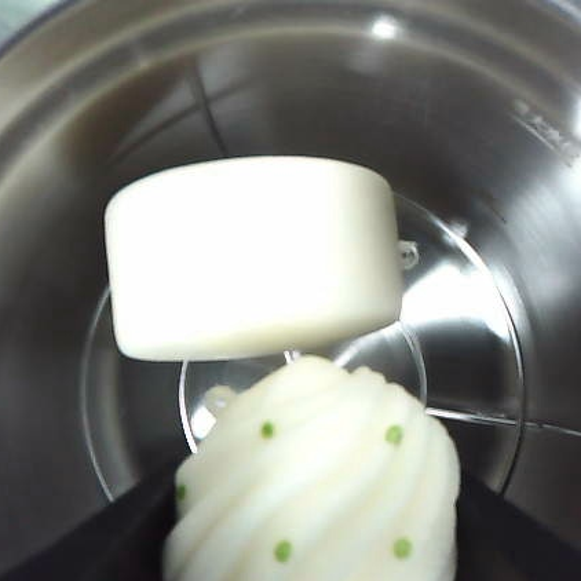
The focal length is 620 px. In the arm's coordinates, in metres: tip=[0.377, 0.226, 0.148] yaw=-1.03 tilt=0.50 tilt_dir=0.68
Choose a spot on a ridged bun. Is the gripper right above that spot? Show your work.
Ridged bun: pixel (315, 529)
Where the gripper would land: (310, 477)
Gap right in the image ~ 0.002 m
Gap up in the image ~ -0.004 m
Image right, in the arm's axes = (cos(yaw), sin(yaw)) = (cos(-1.03), sin(-1.03)) = (0.515, -0.857)
Image up, in the arm's axes = (-sin(yaw), cos(yaw)) = (0.857, 0.515)
Move = gap right * image right + gap up * image up = 0.002 * (0.515, -0.857) + (-0.004) * (0.857, 0.515) = (-0.002, -0.004) m
Goal = tip + move = (0.377, 0.226) + (-0.002, -0.004) = (0.375, 0.222) m
Length of the move = sqrt((-0.002)**2 + (-0.004)**2) = 0.004 m
Lined up (within 0.02 m)? 0.004 < 0.02, so yes
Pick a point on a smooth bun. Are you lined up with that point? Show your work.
Smooth bun: pixel (255, 254)
Where the gripper would land: (310, 477)
Gap right in the image ~ -0.009 m
Gap up in the image ~ 0.041 m
Image right, in the arm's axes = (cos(yaw), sin(yaw)) = (cos(-1.03), sin(-1.03)) = (0.515, -0.857)
Image up, in the arm's axes = (-sin(yaw), cos(yaw)) = (0.857, 0.515)
Move = gap right * image right + gap up * image up = -0.009 * (0.515, -0.857) + 0.041 * (0.857, 0.515) = (0.031, 0.029) m
Goal = tip + move = (0.377, 0.226) + (0.031, 0.029) = (0.408, 0.255) m
Length of the move = sqrt(0.031**2 + 0.029**2) = 0.042 m
Lined up (within 0.02 m)? 0.042 >= 0.02, so no
